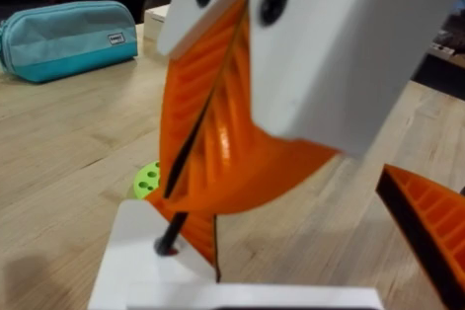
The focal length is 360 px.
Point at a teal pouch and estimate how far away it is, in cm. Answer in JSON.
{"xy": [69, 37], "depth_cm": 53.5}
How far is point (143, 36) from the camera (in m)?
0.727
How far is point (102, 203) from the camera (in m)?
0.373
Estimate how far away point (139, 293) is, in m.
0.076
